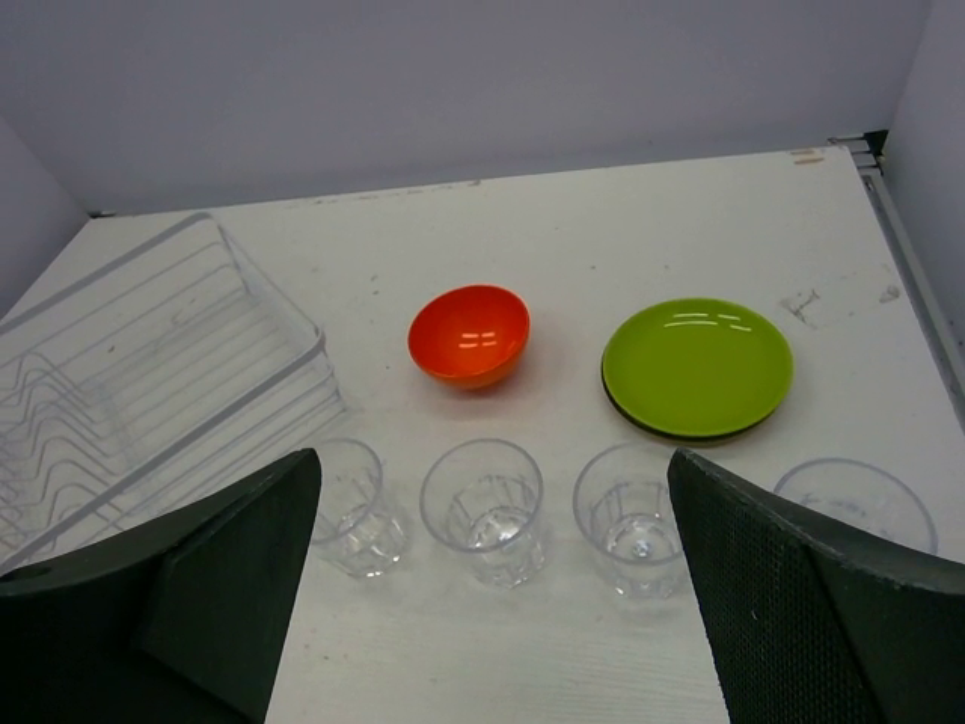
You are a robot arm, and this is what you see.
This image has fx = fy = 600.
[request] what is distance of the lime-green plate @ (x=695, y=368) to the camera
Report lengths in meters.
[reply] Approx. 0.508m.
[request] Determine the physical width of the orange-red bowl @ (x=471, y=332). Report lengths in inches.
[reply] Approx. 4.3in.
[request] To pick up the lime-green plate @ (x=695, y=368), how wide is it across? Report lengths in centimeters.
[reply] Approx. 15.1cm.
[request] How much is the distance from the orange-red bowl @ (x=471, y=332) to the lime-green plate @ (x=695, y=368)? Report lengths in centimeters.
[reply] Approx. 20.7cm.
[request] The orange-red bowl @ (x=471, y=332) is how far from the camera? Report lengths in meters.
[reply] Approx. 0.569m.
